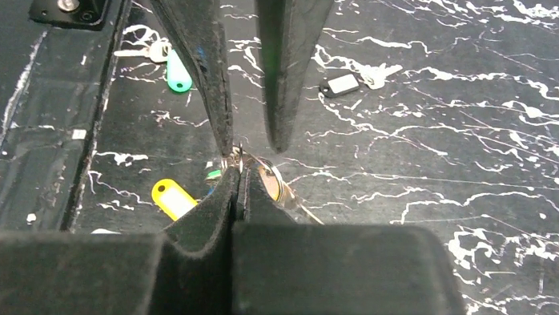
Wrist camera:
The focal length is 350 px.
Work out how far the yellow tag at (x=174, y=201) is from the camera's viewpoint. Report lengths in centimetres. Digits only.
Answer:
27.4
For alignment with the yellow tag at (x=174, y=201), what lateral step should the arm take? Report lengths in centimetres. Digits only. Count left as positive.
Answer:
5.8
